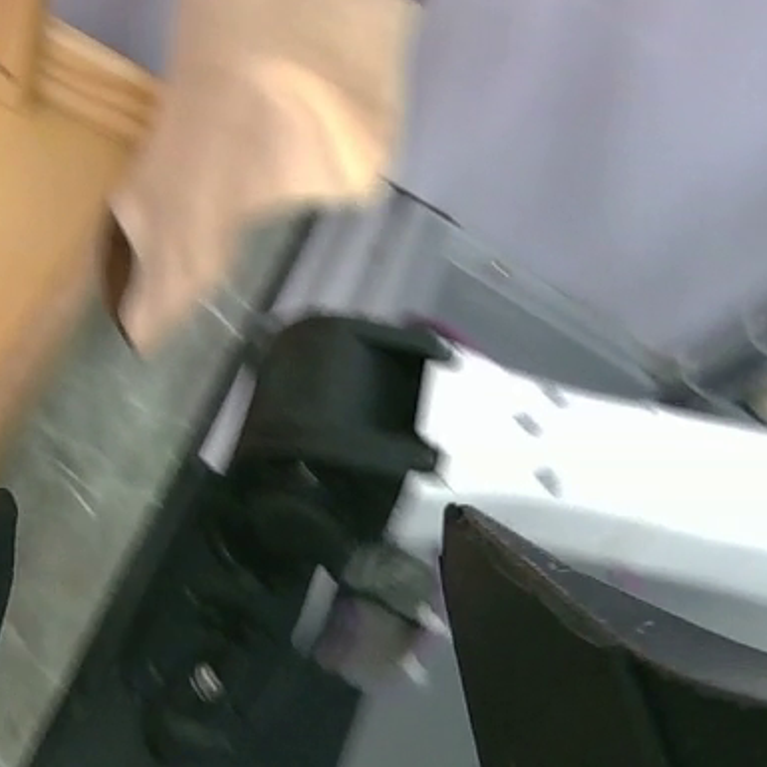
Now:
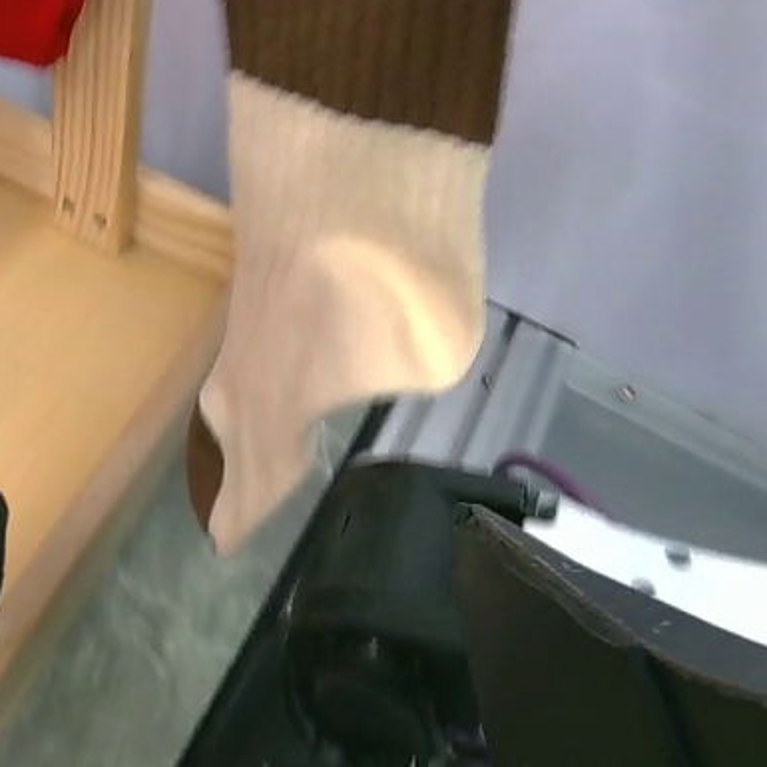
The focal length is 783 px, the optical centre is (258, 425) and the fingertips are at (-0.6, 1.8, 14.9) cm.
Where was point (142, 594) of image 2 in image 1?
[66, 444]
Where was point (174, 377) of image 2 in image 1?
[94, 235]
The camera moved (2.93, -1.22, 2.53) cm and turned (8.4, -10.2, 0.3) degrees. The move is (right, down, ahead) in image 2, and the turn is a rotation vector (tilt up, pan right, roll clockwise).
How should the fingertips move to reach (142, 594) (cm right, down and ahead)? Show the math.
Match in image 1: (66, 444)
Lens distortion: small
Without the rotation = (66, 444) rotated by (-8.4, 10.2, -0.3) degrees = (208, 559)
Shift in x = 208 - 142 = 66 px
Pixels from centre = 208 - 258 = -50 px
Depth = (focal length * move right - pixels from centre * move ahead) / shift = (783 * 2.93 - (-50) * 2.53) / 66 = (2294.19 - (-126.5)) / 66 = 2420.69 / 66 = 36.7 cm
Right of the camera = (x - centre x) * depth / focal length = (142 - 258) * 36.7 / 783 = -5.4 cm
Down from the camera = (y - centre y) * depth / focal length = (594 - 425) * 36.7 / 783 = 7.9 cm
From the fingertips = (right, down, depth) - fingertips = (-5.4, 7.9, 36.7) - (-0.6, 1.8, 14.9) = (-4.8, 6.1, 21.8) cm
Is that point where the fingertips would close? no
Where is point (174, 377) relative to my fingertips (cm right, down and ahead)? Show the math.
Match in image 1: (94, 235)
Lens distortion: small
Without the rotation = (94, 235) rotated by (-8.4, 10.2, -0.3) degrees = (237, 357)
Shift in x = 237 - 174 = 63 px
Pixels from centre = 237 - 258 = -21 px
Depth = (focal length * move right - pixels from centre * move ahead) / shift = (783 * 2.93 - (-21) * 2.53) / 63 = (2294.19 - (-53.13)) / 63 = 2347.32 / 63 = 37.3 cm
Right of the camera = (x - centre x) * depth / focal length = (174 - 258) * 37.3 / 783 = -4.0 cm
Down from the camera = (y - centre y) * depth / focal length = (377 - 425) * 37.3 / 783 = -2.3 cm
From the fingertips = (right, down, depth) - fingertips = (-4.0, -2.3, 37.3) - (-0.6, 1.8, 14.9) = (-3.4, -4.1, 22.4) cm
Is that point where the fingertips would close? no
